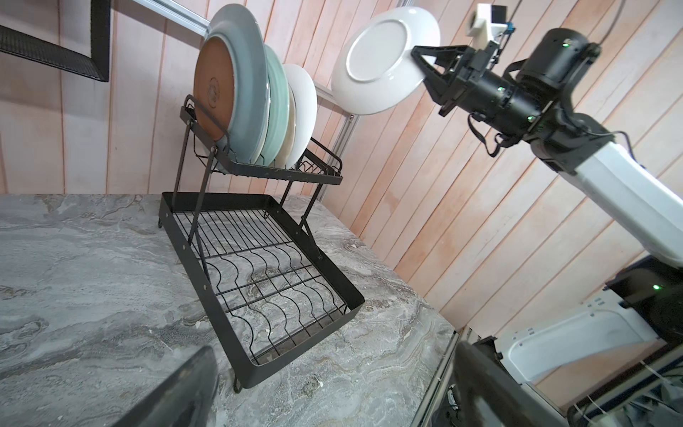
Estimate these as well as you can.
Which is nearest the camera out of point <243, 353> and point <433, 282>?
point <243, 353>
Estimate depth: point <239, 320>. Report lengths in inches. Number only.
16.9
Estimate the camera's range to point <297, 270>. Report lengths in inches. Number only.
23.3
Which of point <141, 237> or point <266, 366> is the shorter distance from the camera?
point <266, 366>
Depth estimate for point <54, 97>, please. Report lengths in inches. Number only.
16.7
